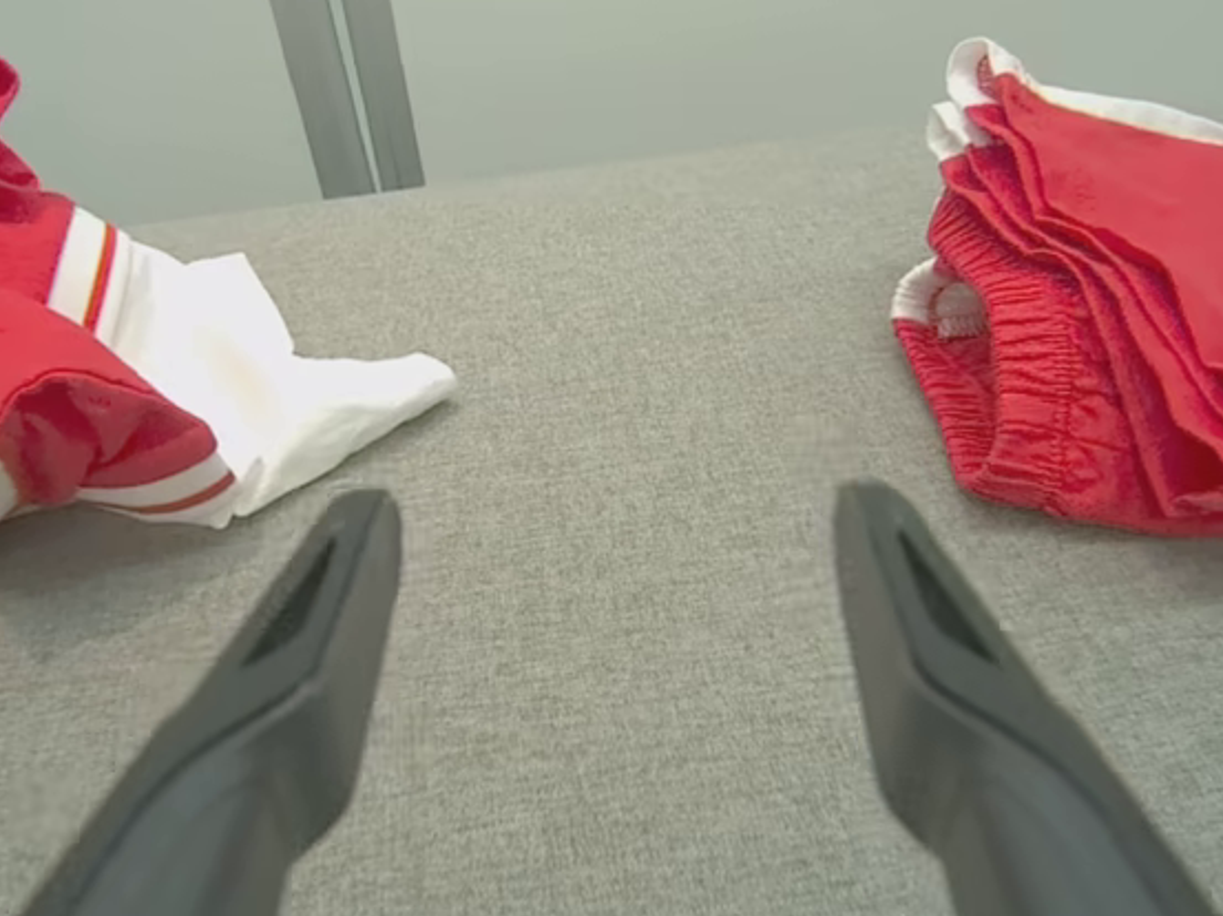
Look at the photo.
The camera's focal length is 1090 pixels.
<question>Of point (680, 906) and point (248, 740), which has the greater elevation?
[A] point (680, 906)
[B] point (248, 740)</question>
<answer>[B] point (248, 740)</answer>
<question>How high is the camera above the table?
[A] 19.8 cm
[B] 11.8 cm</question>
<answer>[A] 19.8 cm</answer>
